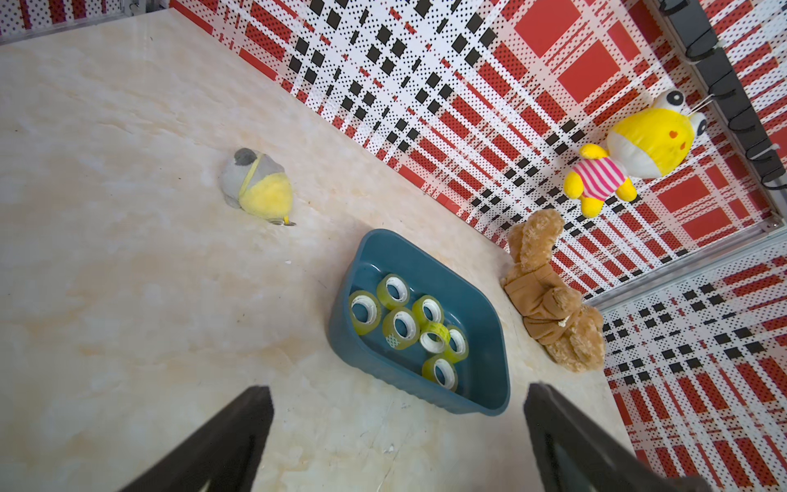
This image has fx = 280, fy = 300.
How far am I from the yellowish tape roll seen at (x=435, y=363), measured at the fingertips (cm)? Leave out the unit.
29.6
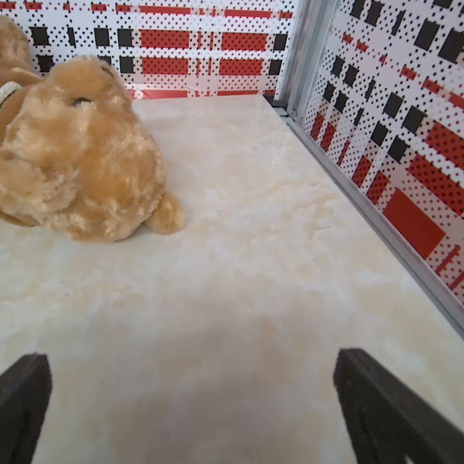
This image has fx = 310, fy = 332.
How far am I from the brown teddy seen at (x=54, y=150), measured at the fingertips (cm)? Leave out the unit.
13.9
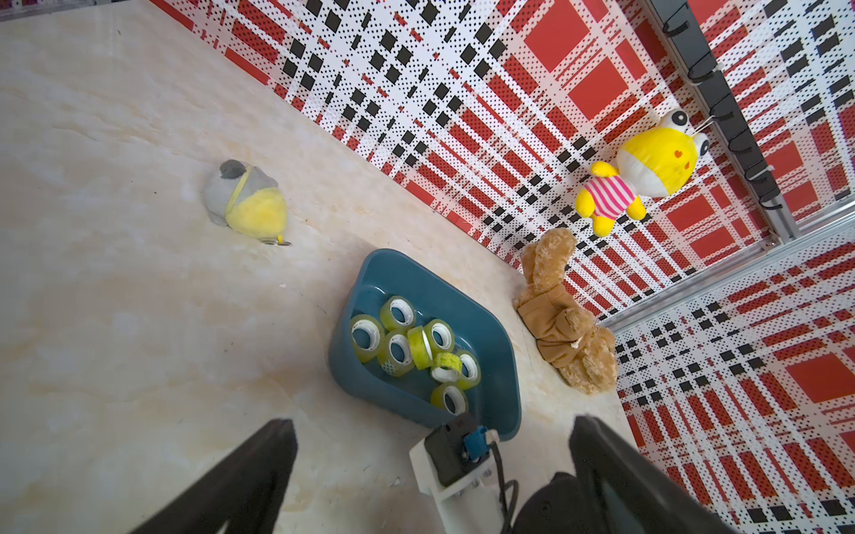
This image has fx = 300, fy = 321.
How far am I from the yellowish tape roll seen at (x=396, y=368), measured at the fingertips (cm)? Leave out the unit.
26.5
